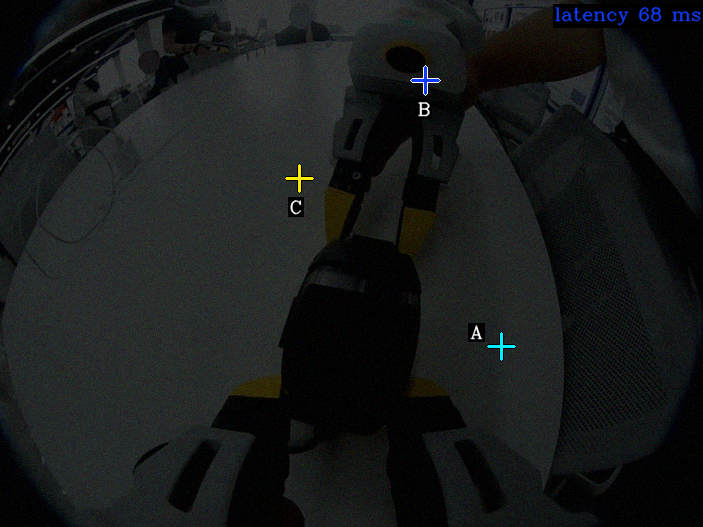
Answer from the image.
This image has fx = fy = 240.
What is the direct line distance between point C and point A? Best guess: 247 mm.
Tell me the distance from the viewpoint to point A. I'd say 156 mm.
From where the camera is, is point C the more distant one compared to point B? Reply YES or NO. YES
